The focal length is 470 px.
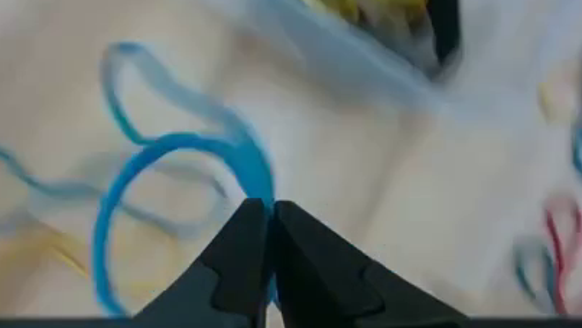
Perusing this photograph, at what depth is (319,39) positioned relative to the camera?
0.27 metres

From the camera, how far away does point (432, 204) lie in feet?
0.99

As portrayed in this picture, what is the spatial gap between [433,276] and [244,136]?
0.487 ft

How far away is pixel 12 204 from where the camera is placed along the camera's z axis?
0.699ft

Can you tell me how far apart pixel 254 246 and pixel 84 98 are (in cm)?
17.8

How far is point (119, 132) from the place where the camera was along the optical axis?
0.23 m

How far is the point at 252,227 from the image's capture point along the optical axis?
0.09m

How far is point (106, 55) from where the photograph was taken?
22.5cm

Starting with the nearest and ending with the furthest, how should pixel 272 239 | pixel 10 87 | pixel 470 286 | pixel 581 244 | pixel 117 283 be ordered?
pixel 272 239 → pixel 10 87 → pixel 117 283 → pixel 470 286 → pixel 581 244

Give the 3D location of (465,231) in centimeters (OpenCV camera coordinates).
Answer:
(10.7, 4.2, 31.1)

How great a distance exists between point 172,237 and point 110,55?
0.328 ft

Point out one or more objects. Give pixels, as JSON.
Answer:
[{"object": "blue band", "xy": [174, 156]}]

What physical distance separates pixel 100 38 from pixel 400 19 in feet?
0.52

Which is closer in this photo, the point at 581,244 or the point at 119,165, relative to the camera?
the point at 119,165

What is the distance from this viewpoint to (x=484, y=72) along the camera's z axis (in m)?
0.31

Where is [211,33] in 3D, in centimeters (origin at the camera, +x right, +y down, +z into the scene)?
(-4.3, -6.9, 24.3)

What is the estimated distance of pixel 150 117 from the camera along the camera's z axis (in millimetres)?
235

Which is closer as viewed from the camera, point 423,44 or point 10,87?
point 10,87
